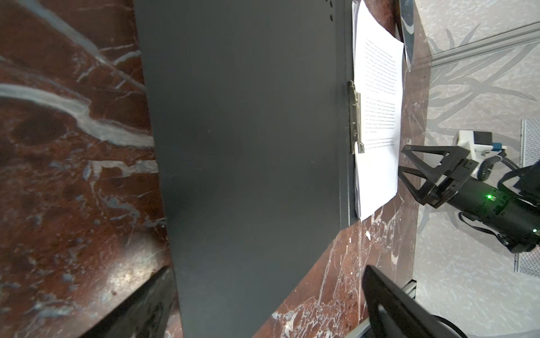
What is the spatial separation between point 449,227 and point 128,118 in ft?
2.769

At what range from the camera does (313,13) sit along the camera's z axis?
0.202m

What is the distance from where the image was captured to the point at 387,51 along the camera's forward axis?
36.3 cm

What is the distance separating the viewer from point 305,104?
0.650ft

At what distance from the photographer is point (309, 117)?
20.3 centimetres

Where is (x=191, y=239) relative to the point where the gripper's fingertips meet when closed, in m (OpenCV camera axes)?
(-0.053, -0.004, 0.039)

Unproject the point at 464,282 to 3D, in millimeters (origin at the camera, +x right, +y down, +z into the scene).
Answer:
(579, 315, 559)

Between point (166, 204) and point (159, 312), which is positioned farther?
point (166, 204)

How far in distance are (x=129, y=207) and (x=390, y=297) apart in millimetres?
138

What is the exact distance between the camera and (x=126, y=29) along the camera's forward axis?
109mm

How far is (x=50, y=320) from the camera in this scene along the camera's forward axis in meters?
0.094

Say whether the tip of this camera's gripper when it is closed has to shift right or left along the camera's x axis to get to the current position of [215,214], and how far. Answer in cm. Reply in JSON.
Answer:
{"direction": "left", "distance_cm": 3.8}

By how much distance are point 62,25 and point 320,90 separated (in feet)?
0.666

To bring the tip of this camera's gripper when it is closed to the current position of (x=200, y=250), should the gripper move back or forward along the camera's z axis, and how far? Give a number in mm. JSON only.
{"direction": "forward", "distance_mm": 43}

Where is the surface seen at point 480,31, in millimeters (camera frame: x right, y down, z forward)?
(642, -388, 573)

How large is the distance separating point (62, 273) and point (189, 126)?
96mm

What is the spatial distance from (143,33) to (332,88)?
0.199 meters

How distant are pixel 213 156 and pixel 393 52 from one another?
1.437ft

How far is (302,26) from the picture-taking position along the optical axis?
0.190 metres

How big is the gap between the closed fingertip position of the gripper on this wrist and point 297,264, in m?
0.134

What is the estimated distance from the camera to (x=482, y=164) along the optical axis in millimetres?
331

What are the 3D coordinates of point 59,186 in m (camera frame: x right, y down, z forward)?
(-0.105, 0.008, 0.094)

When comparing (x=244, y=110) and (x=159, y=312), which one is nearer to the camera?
(x=159, y=312)

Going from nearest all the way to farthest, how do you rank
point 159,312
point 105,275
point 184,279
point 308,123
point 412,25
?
1. point 159,312
2. point 105,275
3. point 184,279
4. point 308,123
5. point 412,25

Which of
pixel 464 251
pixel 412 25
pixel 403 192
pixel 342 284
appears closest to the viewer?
pixel 342 284

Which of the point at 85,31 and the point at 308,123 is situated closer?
the point at 85,31

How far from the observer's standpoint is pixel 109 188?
4.20 inches
